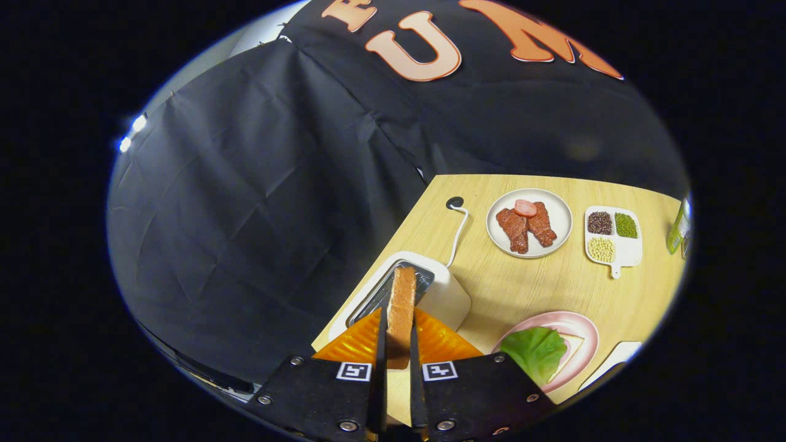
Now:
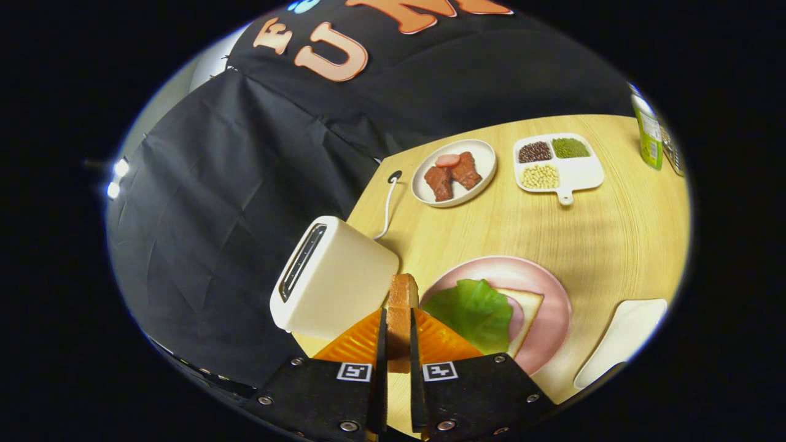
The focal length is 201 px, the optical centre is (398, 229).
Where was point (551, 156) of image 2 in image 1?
[612, 230]
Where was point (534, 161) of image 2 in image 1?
[599, 232]
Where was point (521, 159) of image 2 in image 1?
[589, 228]
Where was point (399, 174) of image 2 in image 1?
[459, 201]
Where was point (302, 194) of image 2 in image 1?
[334, 190]
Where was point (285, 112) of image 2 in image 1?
[335, 97]
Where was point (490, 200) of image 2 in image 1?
[559, 260]
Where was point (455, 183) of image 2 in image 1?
[530, 235]
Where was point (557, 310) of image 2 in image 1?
[589, 348]
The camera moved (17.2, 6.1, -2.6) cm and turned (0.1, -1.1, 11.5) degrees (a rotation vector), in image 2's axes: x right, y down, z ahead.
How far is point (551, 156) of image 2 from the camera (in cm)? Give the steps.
In image 1: (612, 230)
Lens distortion: too large to triangulate
Estimated depth: about 25.0 cm
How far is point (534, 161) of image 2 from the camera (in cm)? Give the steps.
In image 1: (599, 232)
Lens distortion: too large to triangulate
Estimated depth: about 27.4 cm
